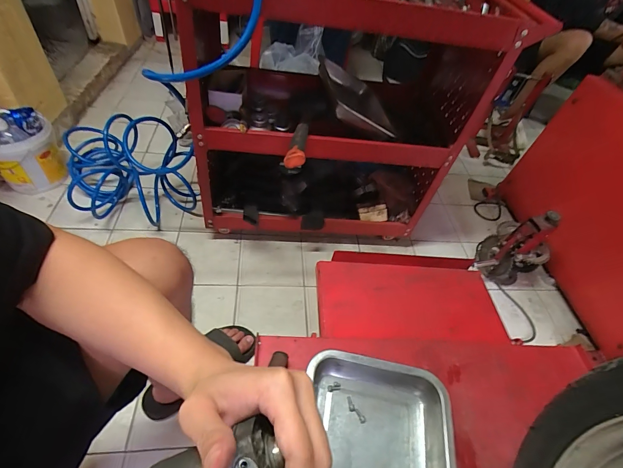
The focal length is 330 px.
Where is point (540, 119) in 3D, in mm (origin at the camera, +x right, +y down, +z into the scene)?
(1409, -704, 2002)

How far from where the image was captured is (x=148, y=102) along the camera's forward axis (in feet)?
5.030

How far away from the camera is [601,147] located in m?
1.040

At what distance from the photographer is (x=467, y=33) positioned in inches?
24.74

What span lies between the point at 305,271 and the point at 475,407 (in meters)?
0.604

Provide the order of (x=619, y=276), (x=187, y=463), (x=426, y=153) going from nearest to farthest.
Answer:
1. (x=187, y=463)
2. (x=426, y=153)
3. (x=619, y=276)

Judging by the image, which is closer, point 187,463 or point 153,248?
point 187,463

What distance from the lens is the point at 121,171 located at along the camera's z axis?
39.48 inches

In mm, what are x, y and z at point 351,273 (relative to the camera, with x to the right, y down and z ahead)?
(81, 81, 664)

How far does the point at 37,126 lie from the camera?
3.366 feet

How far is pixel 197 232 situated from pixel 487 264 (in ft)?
3.040

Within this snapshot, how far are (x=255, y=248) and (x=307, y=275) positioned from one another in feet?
0.635

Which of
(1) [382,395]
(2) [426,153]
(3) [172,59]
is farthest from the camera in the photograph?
(2) [426,153]

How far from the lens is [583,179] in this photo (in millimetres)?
1078

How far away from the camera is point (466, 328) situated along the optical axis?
0.592 m

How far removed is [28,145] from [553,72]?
198.3cm

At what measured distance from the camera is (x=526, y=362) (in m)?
0.568

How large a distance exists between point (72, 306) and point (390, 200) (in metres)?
0.913

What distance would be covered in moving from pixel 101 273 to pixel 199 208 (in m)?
0.844

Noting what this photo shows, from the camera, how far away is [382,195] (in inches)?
41.70

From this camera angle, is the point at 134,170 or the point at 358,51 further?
the point at 358,51

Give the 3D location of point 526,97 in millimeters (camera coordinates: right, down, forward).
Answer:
(995, -631, 1510)

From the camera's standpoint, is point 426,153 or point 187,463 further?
point 426,153
